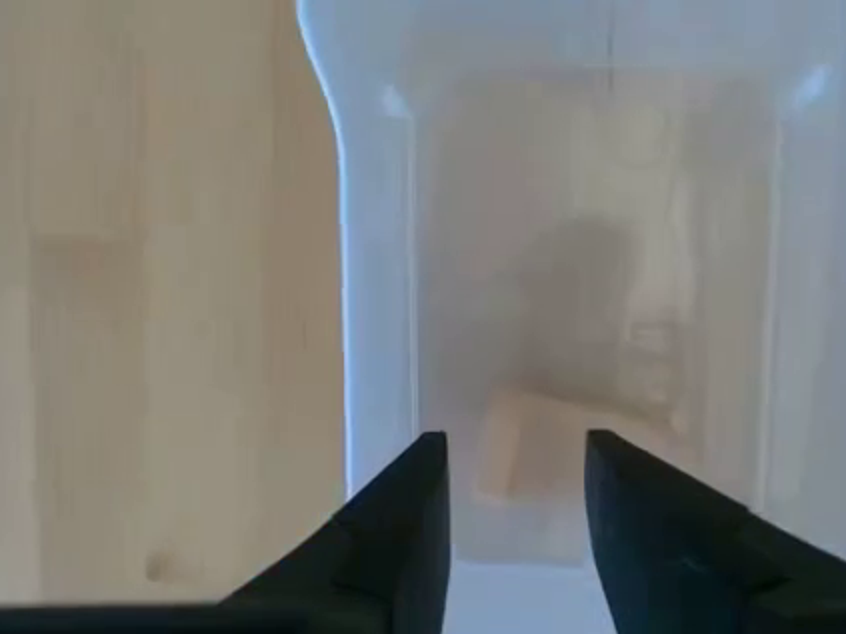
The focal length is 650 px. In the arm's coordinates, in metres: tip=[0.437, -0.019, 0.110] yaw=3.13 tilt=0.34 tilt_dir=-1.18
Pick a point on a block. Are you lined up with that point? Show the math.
Block: at (521, 445)
Going straight down, the gripper lands at: (531, 392)
Error right in the picture ≈ -0.003 m
Error up in the picture ≈ -0.018 m
Picture right, in the arm's axes = (cos(yaw), sin(yaw)) = (cos(3.13), sin(3.13)) = (-1.000, 0.012)
Picture up, in the arm's axes = (-sin(yaw), cos(yaw)) = (-0.012, -1.000)
Move = error right * picture right + error up * picture up = -0.003 * (-1.000, 0.012) + (-0.018) * (-0.012, -1.000) = (0.003, 0.018) m
Target = tip + move = (0.437, -0.019) + (0.003, 0.018) = (0.440, -0.001) m
Length of the move = sqrt(0.003^2 + 0.018^2) = 0.018 m
Lined up (within 0.02 m)? 0.018 < 0.02, so yes
